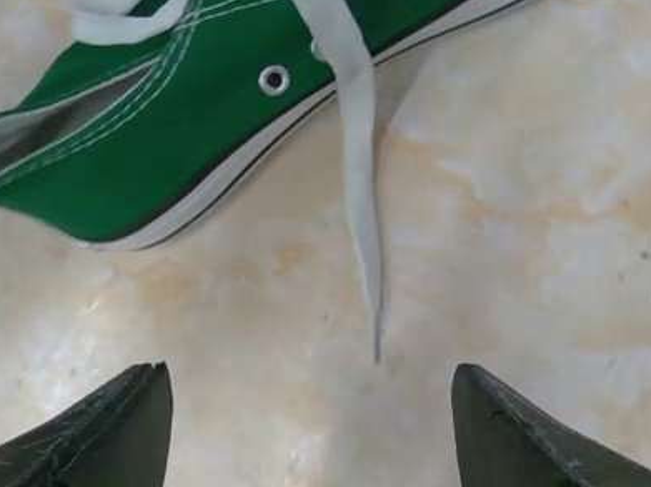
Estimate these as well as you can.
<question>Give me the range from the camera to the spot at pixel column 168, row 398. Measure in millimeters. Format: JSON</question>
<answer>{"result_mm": 148}</answer>
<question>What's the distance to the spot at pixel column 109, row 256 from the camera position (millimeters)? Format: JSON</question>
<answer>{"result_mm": 257}</answer>
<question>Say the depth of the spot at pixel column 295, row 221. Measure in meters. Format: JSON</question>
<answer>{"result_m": 0.24}</answer>
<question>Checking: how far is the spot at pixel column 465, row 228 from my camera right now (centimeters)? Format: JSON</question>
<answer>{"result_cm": 23}</answer>
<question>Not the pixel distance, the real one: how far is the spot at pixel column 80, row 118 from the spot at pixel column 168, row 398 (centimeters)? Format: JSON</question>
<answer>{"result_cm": 9}</answer>
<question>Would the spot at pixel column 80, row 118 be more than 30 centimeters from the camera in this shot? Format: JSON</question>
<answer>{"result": false}</answer>
